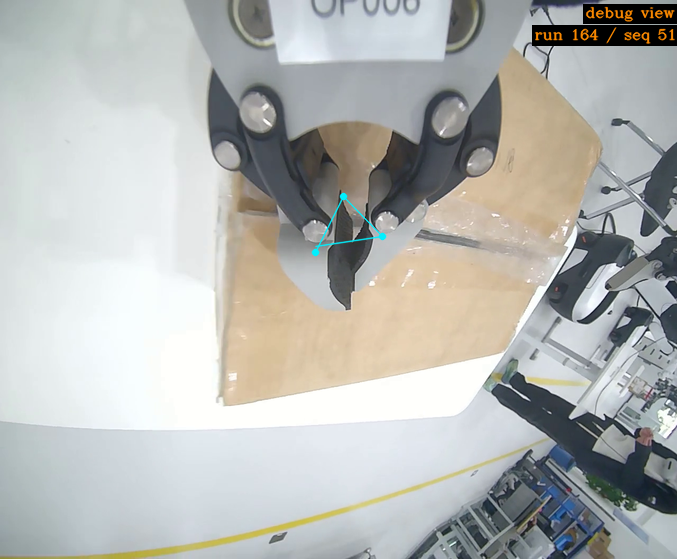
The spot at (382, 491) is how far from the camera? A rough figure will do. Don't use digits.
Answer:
Two hundred seventeen centimetres.
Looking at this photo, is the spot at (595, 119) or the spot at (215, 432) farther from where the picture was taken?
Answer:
The spot at (595, 119).
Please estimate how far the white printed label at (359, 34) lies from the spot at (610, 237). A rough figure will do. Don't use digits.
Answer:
Two hundred thirty-six centimetres.
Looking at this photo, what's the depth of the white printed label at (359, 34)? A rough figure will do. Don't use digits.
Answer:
Four centimetres.
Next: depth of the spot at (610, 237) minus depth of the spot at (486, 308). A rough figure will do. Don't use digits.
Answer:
One hundred thirty-five centimetres.
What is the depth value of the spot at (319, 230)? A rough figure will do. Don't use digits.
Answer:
Eight centimetres.
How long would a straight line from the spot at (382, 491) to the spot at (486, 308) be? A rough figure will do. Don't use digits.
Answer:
Two hundred sixty-one centimetres.
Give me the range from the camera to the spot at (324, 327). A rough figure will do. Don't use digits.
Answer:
Sixteen centimetres.
